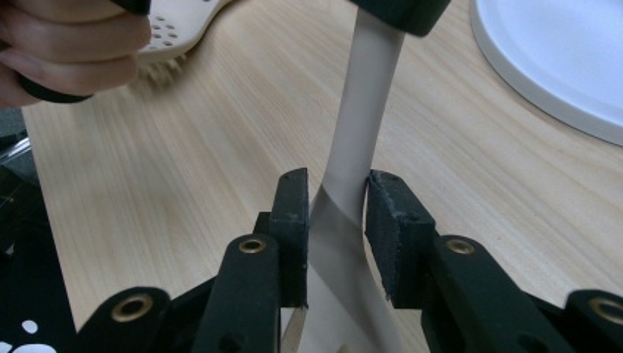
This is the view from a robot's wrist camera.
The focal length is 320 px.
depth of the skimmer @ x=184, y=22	24.6 cm
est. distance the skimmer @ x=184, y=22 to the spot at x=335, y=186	21.6 cm
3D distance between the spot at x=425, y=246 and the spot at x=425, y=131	12.0 cm
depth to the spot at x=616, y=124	15.3 cm
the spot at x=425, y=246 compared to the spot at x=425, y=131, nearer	the spot at x=425, y=246
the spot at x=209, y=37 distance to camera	24.5 cm
